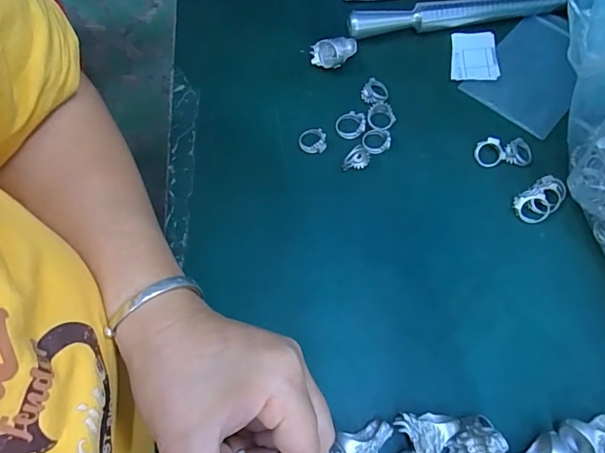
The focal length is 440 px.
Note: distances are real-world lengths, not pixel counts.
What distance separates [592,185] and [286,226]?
0.22 metres

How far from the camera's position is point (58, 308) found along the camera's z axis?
183 millimetres

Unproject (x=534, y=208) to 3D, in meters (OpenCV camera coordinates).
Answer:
(0.168, -0.013, 0.319)

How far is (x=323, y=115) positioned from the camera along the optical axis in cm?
35.6

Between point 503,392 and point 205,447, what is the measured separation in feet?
0.63

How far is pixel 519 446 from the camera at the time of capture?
26.5cm

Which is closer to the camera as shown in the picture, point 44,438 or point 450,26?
point 44,438

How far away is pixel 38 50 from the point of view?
21.4 centimetres

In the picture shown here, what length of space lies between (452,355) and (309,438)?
13.4 centimetres

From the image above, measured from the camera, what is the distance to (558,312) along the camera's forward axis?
29.8 cm

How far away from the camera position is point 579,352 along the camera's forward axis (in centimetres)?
28.8

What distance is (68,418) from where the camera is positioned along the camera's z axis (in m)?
0.18

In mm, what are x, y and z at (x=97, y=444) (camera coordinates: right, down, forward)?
(-88, 93, 188)

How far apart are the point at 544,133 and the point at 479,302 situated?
0.15 m

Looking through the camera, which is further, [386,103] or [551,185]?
[386,103]

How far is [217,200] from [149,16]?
133.7 cm

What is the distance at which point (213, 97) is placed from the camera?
0.37 metres

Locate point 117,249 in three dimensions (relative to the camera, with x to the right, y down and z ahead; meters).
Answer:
(-0.094, 0.012, 0.224)

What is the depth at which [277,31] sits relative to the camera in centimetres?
39.5

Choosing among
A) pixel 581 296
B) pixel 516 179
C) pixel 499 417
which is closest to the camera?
pixel 499 417

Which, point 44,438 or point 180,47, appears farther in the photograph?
point 180,47

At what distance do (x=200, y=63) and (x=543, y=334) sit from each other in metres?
0.34

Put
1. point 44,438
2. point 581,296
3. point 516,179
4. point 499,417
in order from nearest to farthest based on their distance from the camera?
point 44,438
point 499,417
point 581,296
point 516,179
